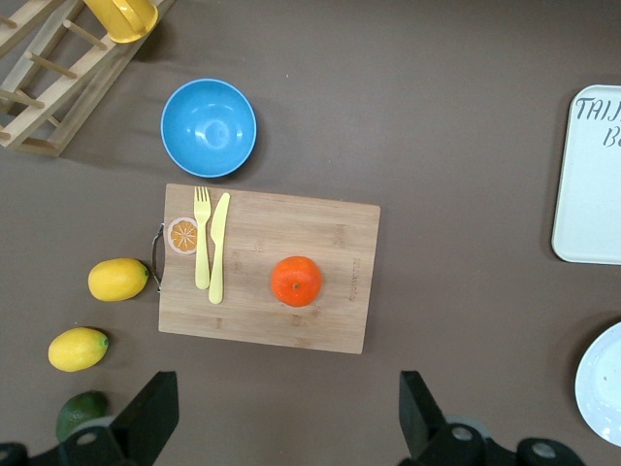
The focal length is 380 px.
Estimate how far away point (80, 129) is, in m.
0.574
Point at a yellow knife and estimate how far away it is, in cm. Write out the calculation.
Position in the image: (218, 222)
Edges: (214, 303), (221, 196)
Size in the image = sqrt((221 - 214)**2 + (303 - 196)**2) = 107 px
True size ~ 16.6 cm
Distance from the camera = focal length * true size / size in the image = 380 * 16.6 / 107 = 59.0 cm
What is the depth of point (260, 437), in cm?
62.1
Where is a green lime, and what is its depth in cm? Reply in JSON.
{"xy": [89, 405], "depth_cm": 58.0}
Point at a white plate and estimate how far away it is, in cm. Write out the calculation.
Position in the image: (598, 378)
Edges: (598, 337), (598, 434)
Size in the image = 434 - 337 = 97 px
True size ~ 15.6 cm
Distance from the camera = focal length * true size / size in the image = 380 * 15.6 / 97 = 61.1 cm
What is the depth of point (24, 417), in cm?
62.5
